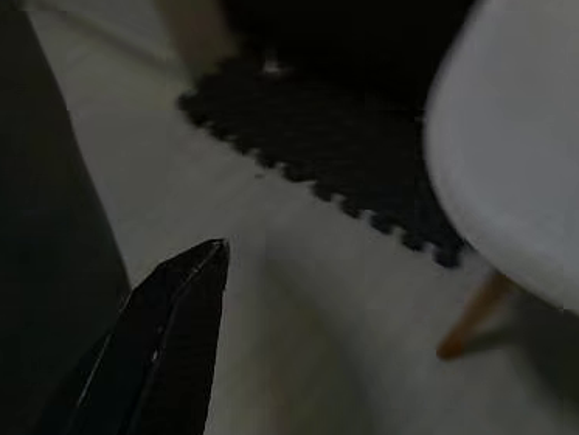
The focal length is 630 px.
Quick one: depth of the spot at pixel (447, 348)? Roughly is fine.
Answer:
0.84 metres
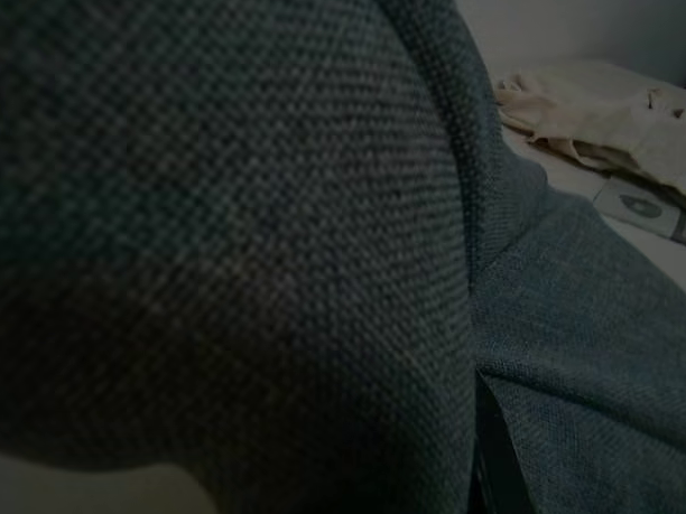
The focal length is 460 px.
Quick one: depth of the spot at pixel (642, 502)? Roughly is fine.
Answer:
0.09 metres
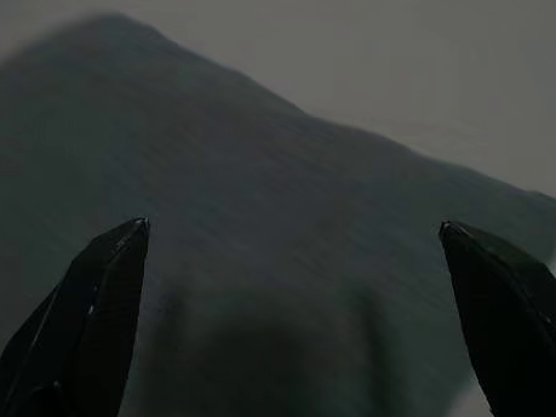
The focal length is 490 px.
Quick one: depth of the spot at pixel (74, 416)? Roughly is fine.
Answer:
0.07 metres
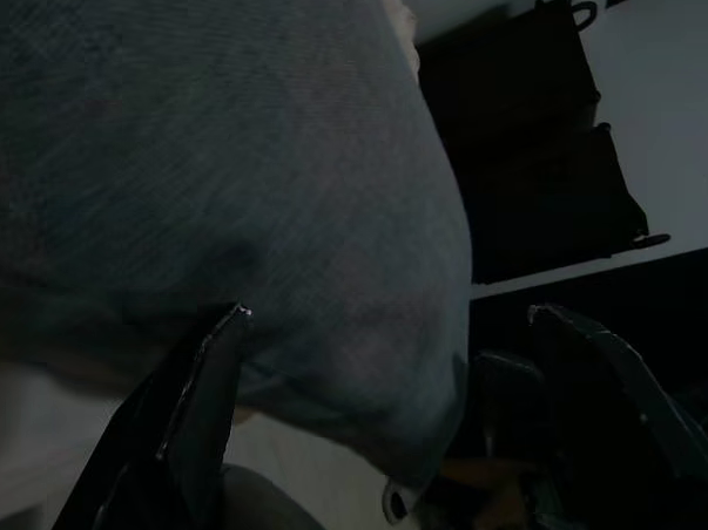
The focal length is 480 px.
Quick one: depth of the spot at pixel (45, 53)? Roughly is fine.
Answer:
0.07 metres
